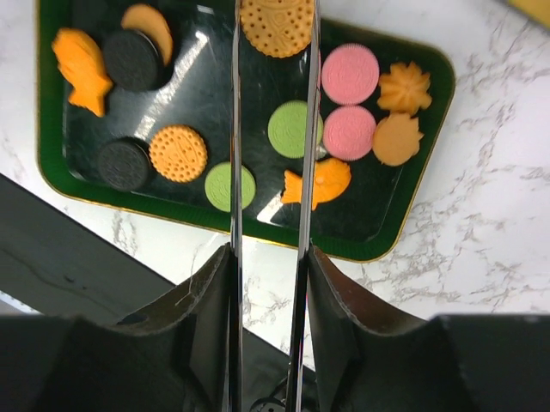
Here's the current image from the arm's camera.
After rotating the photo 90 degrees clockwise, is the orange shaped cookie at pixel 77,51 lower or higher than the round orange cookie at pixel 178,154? higher
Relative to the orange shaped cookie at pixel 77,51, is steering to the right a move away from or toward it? away from
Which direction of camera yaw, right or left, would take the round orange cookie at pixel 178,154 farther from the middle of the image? right
